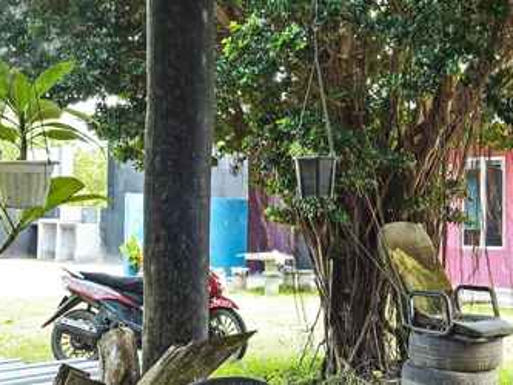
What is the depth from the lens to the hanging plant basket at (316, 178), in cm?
368.8
